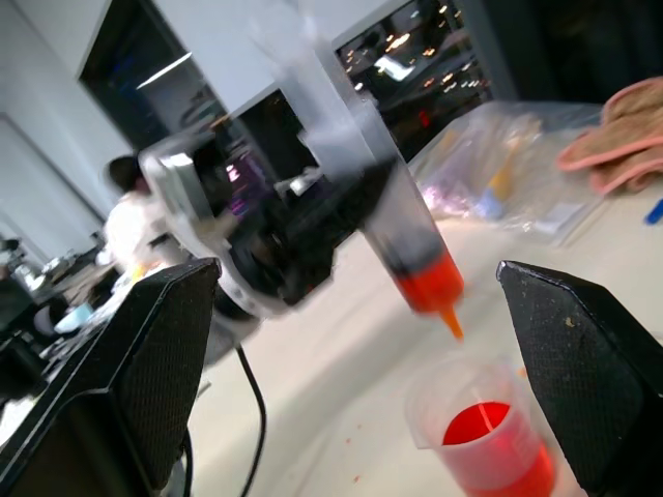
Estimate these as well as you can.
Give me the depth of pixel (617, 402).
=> 6.3 cm.
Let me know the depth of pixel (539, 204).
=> 55.5 cm.
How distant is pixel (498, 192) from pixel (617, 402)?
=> 58.9 cm.
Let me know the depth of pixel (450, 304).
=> 28.3 cm.
